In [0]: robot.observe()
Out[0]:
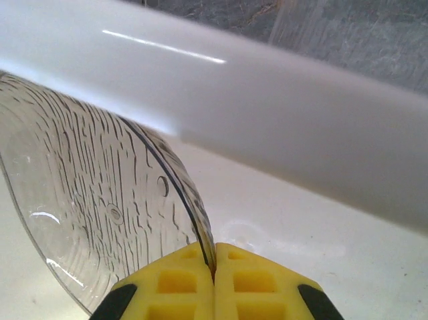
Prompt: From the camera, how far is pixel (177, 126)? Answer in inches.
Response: About 8.6 inches

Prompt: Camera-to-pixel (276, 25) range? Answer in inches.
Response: About 7.4 inches

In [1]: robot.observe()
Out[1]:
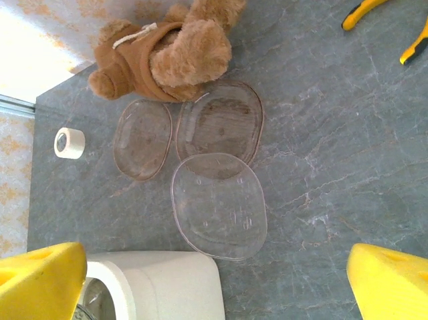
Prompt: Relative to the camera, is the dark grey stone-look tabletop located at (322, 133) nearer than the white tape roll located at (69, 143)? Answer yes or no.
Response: Yes

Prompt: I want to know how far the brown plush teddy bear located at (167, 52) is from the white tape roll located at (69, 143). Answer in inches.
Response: About 14.3 inches

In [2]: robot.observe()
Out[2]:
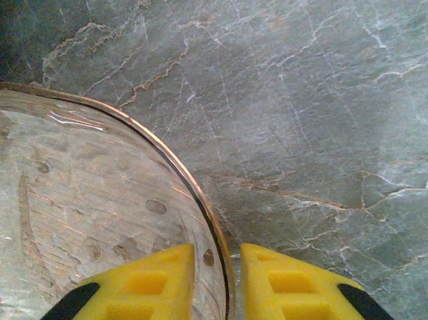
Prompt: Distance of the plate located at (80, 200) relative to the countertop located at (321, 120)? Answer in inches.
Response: About 4.1 inches

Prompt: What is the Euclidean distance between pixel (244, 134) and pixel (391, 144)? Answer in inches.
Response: About 1.6 inches

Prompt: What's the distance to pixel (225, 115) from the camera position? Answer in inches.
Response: About 3.3 inches

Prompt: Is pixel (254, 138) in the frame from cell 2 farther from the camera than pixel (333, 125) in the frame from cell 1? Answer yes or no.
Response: No

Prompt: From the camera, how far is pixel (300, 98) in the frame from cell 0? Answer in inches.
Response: About 7.6 inches

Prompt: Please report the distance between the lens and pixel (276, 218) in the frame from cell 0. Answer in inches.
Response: About 8.1 inches

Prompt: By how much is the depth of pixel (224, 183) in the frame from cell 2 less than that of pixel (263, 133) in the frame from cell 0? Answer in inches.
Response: 4.4 inches

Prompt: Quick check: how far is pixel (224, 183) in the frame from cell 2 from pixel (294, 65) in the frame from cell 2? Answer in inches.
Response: About 1.7 inches

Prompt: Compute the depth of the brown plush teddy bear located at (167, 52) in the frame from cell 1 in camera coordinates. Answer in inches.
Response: About 12.7 inches

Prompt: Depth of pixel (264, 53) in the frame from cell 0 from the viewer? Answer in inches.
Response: About 7.6 inches

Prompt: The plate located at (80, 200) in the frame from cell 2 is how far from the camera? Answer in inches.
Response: About 4.6 inches

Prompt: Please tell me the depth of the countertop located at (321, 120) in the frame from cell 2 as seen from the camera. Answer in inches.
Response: About 2.9 inches

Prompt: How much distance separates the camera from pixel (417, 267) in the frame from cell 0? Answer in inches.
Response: About 7.4 inches

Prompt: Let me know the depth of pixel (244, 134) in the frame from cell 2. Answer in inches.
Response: About 3.2 inches

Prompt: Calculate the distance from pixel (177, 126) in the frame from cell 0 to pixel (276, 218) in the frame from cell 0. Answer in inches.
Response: About 4.3 inches

